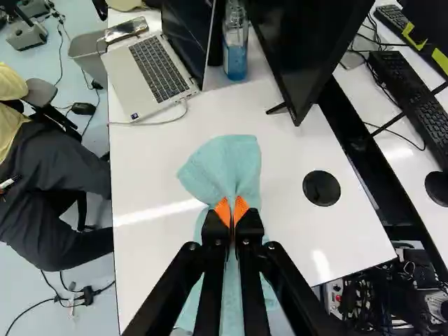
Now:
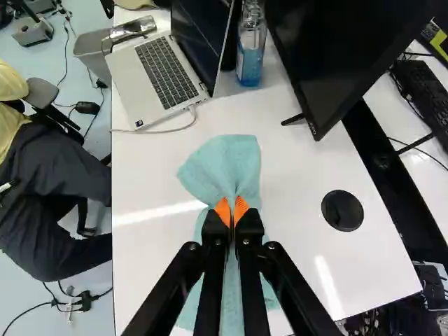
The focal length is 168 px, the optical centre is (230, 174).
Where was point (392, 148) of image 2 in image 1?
[367, 131]
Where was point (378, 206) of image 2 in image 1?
[354, 183]
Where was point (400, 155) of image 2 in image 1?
[374, 137]
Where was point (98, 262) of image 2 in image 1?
[99, 253]
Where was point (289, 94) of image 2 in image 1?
[272, 86]
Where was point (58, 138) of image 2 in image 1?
[58, 135]
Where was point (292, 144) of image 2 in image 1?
[276, 131]
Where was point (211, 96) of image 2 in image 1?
[200, 90]
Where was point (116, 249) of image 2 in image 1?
[117, 229]
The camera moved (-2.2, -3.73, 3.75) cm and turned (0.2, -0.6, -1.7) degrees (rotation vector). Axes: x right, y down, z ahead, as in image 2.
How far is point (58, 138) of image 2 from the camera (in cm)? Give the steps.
Same point in image 1: (58, 135)
Lens distortion: too large to triangulate
Estimated depth ≈ 65.1 cm
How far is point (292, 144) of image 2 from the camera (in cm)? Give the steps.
Same point in image 1: (276, 131)
Lens distortion: small
Corrected for the turn = (276, 131) rotated by (-0.2, 0.6, 1.7) degrees = (279, 133)
Parallax in x = 279 − 292 = -13 px
Pixels from centre = 279 − 230 = 49 px
Depth = (focal length × move right − pixels from centre × move ahead) ÷ parallax = (168 × (-2.2) − 49 × 3.75) ÷ (-13) = (-369.6 − 183.75) ÷ (-13) = -553.35 ÷ (-13) = 42.6 cm
